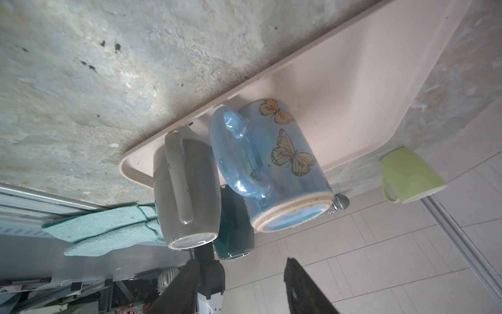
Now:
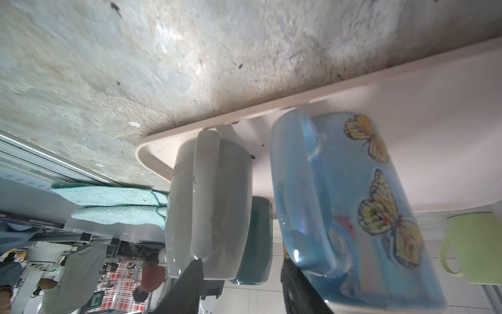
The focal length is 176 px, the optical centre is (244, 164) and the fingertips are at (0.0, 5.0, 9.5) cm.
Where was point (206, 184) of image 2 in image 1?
[178, 166]
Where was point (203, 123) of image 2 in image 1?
[167, 129]
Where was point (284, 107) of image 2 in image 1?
[218, 104]
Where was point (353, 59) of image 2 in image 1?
[249, 65]
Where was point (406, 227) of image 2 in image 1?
[300, 156]
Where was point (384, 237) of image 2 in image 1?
[287, 165]
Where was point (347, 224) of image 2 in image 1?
[267, 165]
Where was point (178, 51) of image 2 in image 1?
[138, 84]
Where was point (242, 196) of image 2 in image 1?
[210, 177]
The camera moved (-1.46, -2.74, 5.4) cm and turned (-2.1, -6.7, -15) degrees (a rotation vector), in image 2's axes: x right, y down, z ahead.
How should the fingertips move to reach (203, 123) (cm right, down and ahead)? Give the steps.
Same point in image 1: (167, 129)
Lens distortion: small
Without the rotation = (167, 129) rotated by (2.1, 6.7, 15) degrees = (202, 108)
Shift in y = 108 - 123 = -15 px
Pixels from centre = 108 - 164 = -56 px
Depth = (focal length * move down - pixels from centre * move ahead) / shift = (176 * (-2.74) - (-56) * 5.4) / (-15) = (-482.24 - (-302.4)) / (-15) = -179.84 / (-15) = 12.0 cm
Right of the camera: about -2.8 cm
Down from the camera: about -2.6 cm
Offset = (right, down, depth) - fingertips = (-2.8, -2.6, 12.0) - (0.0, 5.0, 9.5) = (-2.8, -7.6, 2.5) cm
Between the fingers? no
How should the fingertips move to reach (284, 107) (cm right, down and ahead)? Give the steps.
Same point in image 1: (218, 104)
Lens distortion: small, but non-square pixels can throw off triangulation
Depth by eye: about 11.0 cm
Right of the camera: about 2.5 cm
Down from the camera: about -3.4 cm
Offset = (right, down, depth) - fingertips = (2.5, -3.4, 11.0) - (0.0, 5.0, 9.5) = (2.5, -8.4, 1.5) cm
Between the fingers? no
